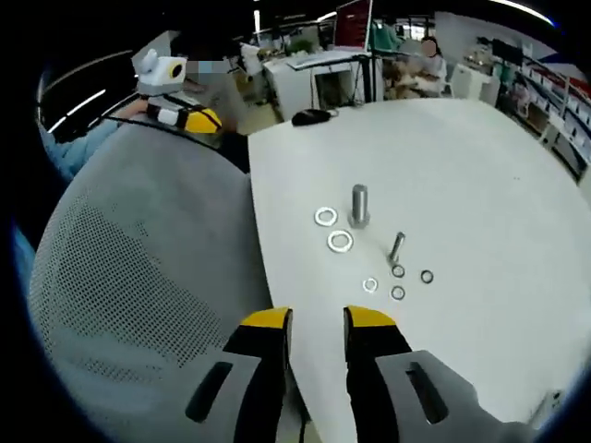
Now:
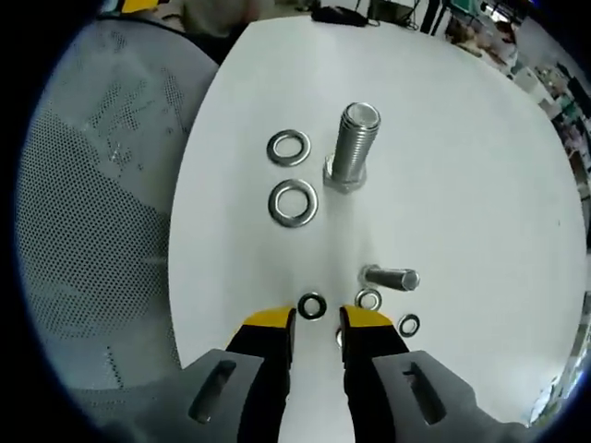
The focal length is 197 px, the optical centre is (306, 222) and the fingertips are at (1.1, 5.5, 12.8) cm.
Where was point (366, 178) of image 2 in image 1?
[369, 216]
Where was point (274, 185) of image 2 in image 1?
[327, 237]
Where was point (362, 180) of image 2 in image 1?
[368, 218]
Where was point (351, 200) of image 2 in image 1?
[368, 230]
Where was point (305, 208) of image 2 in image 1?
[347, 242]
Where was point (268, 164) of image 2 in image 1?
[319, 229]
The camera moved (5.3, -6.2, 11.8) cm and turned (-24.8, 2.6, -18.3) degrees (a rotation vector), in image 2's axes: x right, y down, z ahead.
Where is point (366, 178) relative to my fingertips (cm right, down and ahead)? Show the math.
In image 1: (369, 216)
Lens distortion: too large to triangulate
Depth by eye: about 13.8 cm
Right of the camera: about 4.4 cm
Down from the camera: about -3.3 cm
Offset = (right, down, depth) - fingertips = (4.4, -3.3, 13.8) - (1.1, 5.5, 12.8) = (3.3, -8.8, 1.0) cm
Between the fingers? no
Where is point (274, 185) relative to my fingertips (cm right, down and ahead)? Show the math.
In image 1: (327, 237)
Lens distortion: small
Corrected for the turn = (327, 237) rotated by (24.8, -2.6, 18.3) degrees = (327, 155)
Parallax in x = 327 - 274 = 53 px
Pixels from centre = 327 - 306 = 21 px
Depth = (focal length * move right - pixels from centre * move ahead) / parallax = (197 * 5.3 - 21 * 11.8) / 53 = (1044.1 - 247.8) / 53 = 796.3 / 53 = 15.0 cm
Right of the camera = (x - centre x) * depth / focal length = (274 - 306) * 15.0 / 197 = -2.4 cm
Down from the camera = (y - centre y) * depth / focal length = (185 - 222) * 15.0 / 197 = -2.8 cm
Offset = (right, down, depth) - fingertips = (-2.4, -2.8, 15.0) - (1.1, 5.5, 12.8) = (-3.5, -8.3, 2.2) cm
Between the fingers? no
